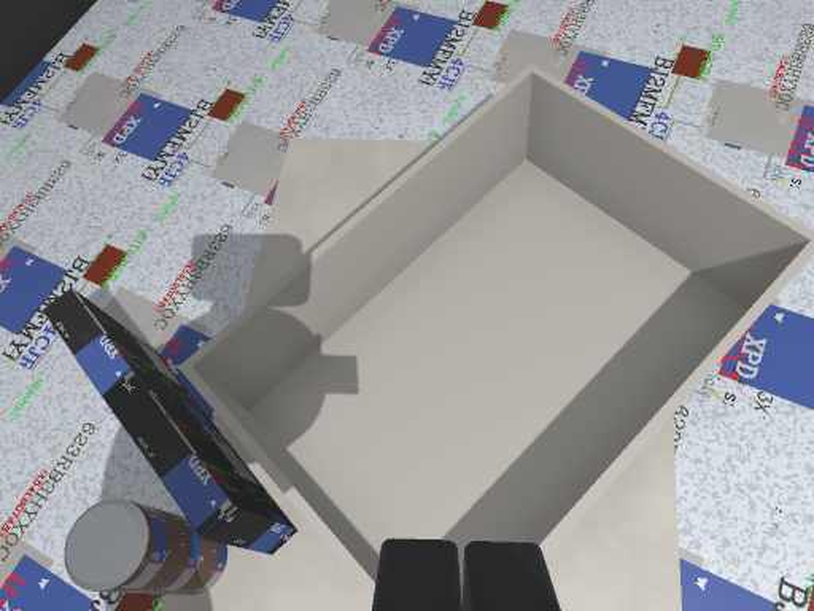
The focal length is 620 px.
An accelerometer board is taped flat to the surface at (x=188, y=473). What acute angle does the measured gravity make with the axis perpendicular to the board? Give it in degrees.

0 degrees

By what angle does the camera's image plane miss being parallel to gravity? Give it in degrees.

63 degrees

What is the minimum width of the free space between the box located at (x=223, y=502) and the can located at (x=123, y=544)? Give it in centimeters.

2.0 cm

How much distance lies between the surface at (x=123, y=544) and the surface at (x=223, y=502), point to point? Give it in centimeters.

6.4 cm

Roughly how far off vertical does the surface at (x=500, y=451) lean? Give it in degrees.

90 degrees

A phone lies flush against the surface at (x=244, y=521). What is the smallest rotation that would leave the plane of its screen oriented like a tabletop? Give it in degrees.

90 degrees

